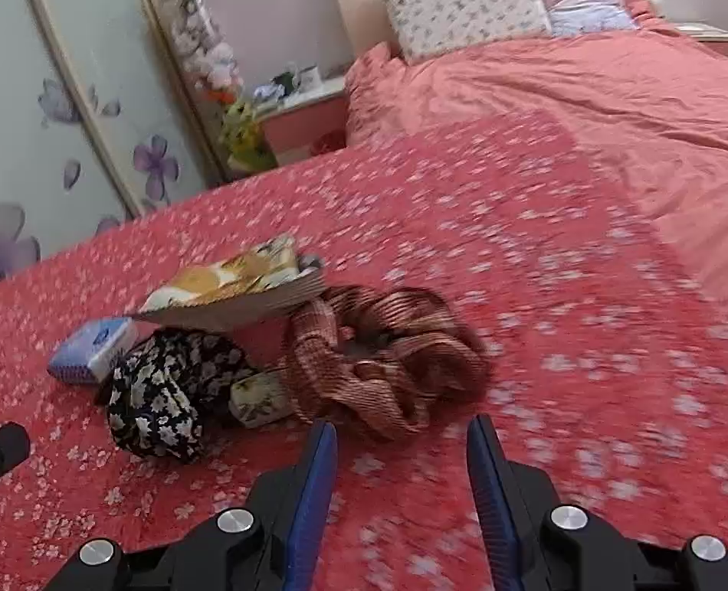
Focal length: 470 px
For this image, is the camera closer to the surface at [339, 102] or not, when compared with the surface at [206, 547]? Answer yes or no.
No.

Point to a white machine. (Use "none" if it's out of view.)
none

